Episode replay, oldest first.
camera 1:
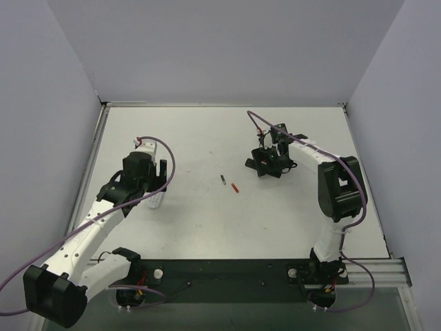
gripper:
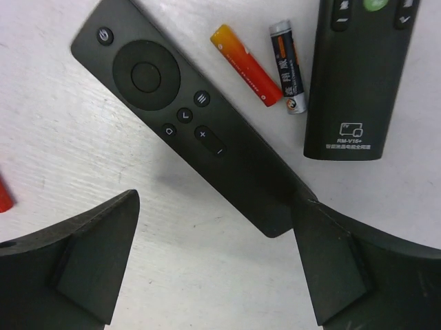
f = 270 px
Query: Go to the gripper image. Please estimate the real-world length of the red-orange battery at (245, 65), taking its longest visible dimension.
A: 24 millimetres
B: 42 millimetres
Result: B
